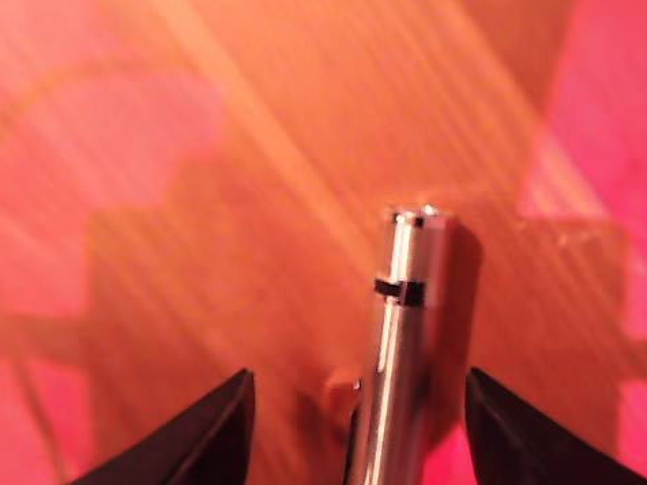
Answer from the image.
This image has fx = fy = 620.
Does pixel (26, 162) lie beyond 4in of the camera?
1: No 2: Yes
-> 2
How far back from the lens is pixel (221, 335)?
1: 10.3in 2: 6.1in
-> 2
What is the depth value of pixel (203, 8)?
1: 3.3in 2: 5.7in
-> 2
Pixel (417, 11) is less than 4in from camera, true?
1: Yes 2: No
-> 2
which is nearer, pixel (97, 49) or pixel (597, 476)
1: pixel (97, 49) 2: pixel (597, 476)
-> 2
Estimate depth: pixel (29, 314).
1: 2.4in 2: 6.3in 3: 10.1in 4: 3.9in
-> 2
